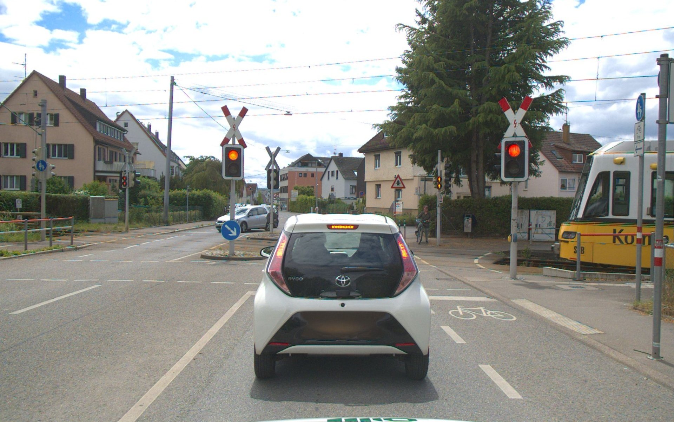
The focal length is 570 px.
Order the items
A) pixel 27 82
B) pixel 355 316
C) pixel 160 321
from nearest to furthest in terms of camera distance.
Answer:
pixel 355 316 → pixel 160 321 → pixel 27 82

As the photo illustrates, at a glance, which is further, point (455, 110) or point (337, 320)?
point (455, 110)

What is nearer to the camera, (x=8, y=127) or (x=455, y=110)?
(x=455, y=110)

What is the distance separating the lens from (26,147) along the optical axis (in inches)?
2075

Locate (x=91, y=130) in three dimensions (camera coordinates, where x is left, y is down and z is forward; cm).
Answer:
(2399, -700, 5413)

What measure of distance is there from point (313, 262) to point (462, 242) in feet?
72.2

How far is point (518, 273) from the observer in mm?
15748

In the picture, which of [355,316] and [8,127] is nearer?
[355,316]

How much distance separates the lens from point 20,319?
7.68 metres

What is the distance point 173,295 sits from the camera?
9850 mm

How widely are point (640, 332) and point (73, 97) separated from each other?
207 feet

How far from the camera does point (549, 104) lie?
25606 millimetres

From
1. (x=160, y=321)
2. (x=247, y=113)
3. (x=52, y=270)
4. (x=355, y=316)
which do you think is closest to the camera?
(x=355, y=316)

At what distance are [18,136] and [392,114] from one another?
134ft

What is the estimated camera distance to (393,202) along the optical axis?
5369 cm

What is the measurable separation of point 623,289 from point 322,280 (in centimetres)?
881

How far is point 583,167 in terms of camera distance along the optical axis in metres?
16.0

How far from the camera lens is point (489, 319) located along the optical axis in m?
8.35

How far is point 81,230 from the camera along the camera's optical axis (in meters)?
31.3

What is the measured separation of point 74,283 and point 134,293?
6.68 ft

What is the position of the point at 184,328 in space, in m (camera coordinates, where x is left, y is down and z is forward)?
(2.01, 1.46, 7.20)

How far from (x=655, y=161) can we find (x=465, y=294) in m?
7.99

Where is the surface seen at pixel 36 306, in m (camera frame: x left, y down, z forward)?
(4.68, 1.44, 8.68)
